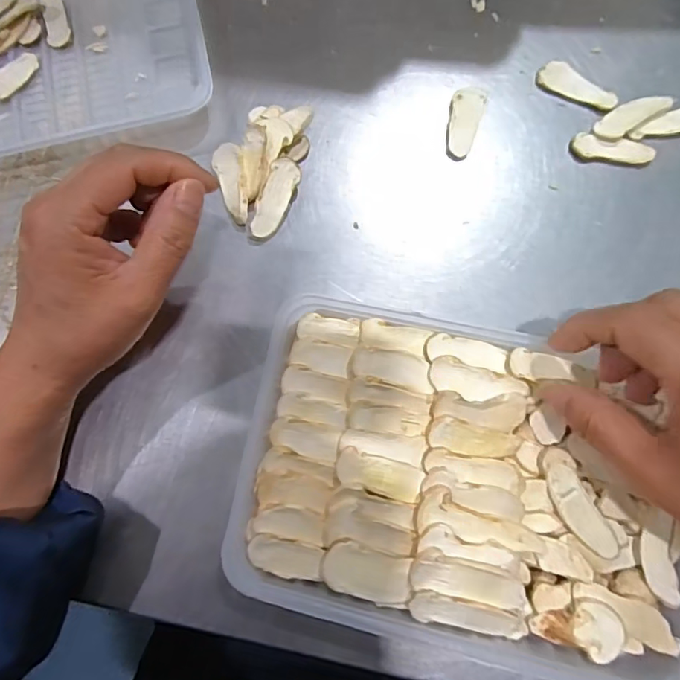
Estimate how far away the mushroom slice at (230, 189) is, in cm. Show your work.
Opposite edges: (227, 143), (237, 225)
Actual size ≈ 5.5 cm
Size in pixels = √((237 - 227)² + (225 - 143)²) = 83 px
Focal length ≈ 520 px
Depth = focal length × actual size / size in pixels = 520 × 5.5 / 83 = 34.5 cm
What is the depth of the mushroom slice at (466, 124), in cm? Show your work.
Opposite edges: (475, 88), (452, 159)
Actual size ≈ 5.0 cm
Size in pixels = √((475 - 452)² + (159 - 88)²) = 75 px
Depth = focal length × actual size / size in pixels = 520 × 5.0 / 75 = 34.7 cm
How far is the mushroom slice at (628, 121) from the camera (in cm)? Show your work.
Opposite edges: (599, 137), (666, 96)
Actual size ≈ 5.2 cm
Size in pixels = √((666 - 599)² + (137 - 96)²) = 79 px
Depth = focal length × actual size / size in pixels = 520 × 5.2 / 79 = 34.2 cm
